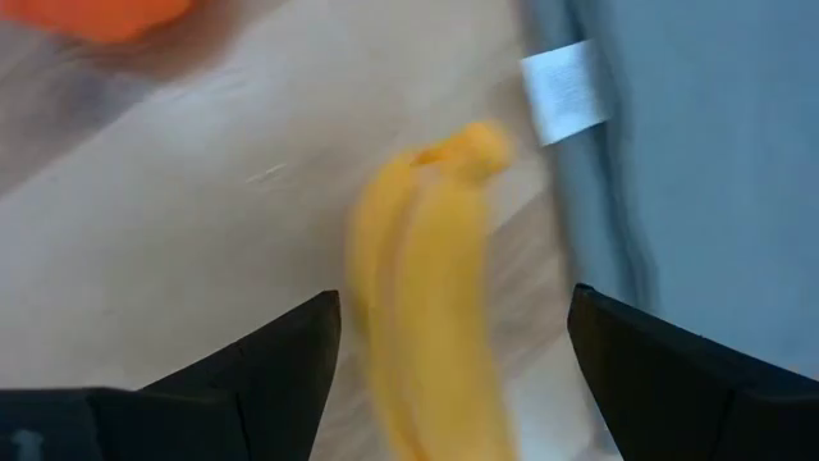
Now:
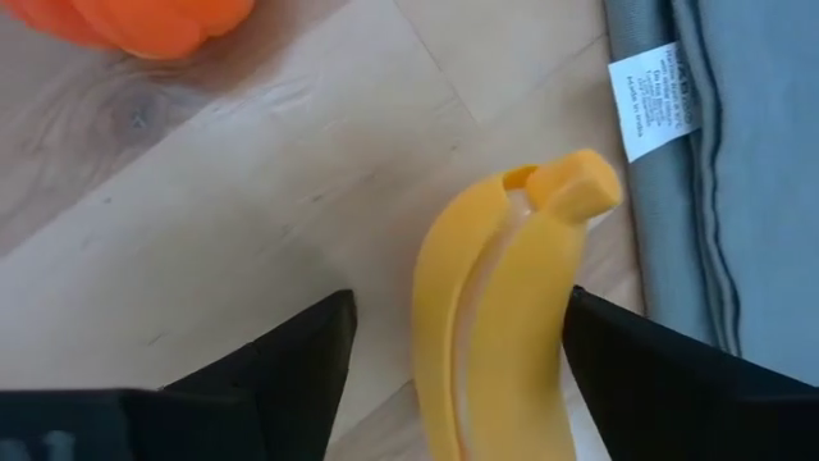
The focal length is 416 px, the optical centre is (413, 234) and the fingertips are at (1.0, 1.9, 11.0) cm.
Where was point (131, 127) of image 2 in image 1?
[79, 110]
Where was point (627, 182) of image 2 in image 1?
[551, 167]
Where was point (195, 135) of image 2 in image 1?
[144, 118]
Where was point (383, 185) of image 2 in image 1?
[327, 165]
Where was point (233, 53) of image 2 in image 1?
[177, 44]
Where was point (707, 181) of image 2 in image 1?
[618, 164]
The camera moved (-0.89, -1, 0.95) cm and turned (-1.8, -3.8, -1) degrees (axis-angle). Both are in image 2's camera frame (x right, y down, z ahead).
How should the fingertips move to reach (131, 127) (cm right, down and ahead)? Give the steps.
Match in image 1: (79, 110)
Lens distortion: small
Corrected for the turn = (79, 110) rotated by (1.8, 3.8, 1) degrees = (121, 97)
Parallax in y = 97 − 127 = -30 px
Pixels from centre = 97 − 234 = -137 px
Depth = (focal length × move down − pixels from centre × move ahead) ÷ parallax = (416 × (-1) − (-137) × 0.95) ÷ (-30) = (-416 − (-130.15)) ÷ (-30) = -285.85 ÷ (-30) = 9.5 cm
Right of the camera = (x − centre x) × depth ÷ focal length = (131 − 413) × 9.5 ÷ 416 = -6.4 cm
Down from the camera = (y − centre y) × depth ÷ focal length = (127 − 234) × 9.5 ÷ 416 = -2.4 cm
Offset = (right, down, depth) − fingertips = (-6.4, -2.4, 9.5) − (1.0, 1.9, 11.0) = (-7.4, -4.3, -1.5) cm
Between the fingers? no
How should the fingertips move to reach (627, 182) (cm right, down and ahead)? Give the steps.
Match in image 1: (551, 167)
Lens distortion: small
Corrected for the turn = (551, 167) rotated by (1.8, 3.8, 1) degrees = (585, 154)
Parallax in x = 585 − 627 = -42 px
Pixels from centre = 585 − 413 = 172 px
Depth = (focal length × move right − pixels from centre × move ahead) ÷ parallax = (416 × (-0.89) − 172 × 0.95) ÷ (-42) = (-370.24 − 163.4) ÷ (-42) = -533.64 ÷ (-42) = 12.7 cm
Right of the camera = (x − centre x) × depth ÷ focal length = (627 − 413) × 12.7 ÷ 416 = 6.5 cm
Down from the camera = (y − centre y) × depth ÷ focal length = (182 − 234) × 12.7 ÷ 416 = -1.6 cm
Offset = (right, down, depth) − fingertips = (6.5, -1.6, 12.7) − (1.0, 1.9, 11.0) = (5.5, -3.5, 1.7) cm
Between the fingers? no
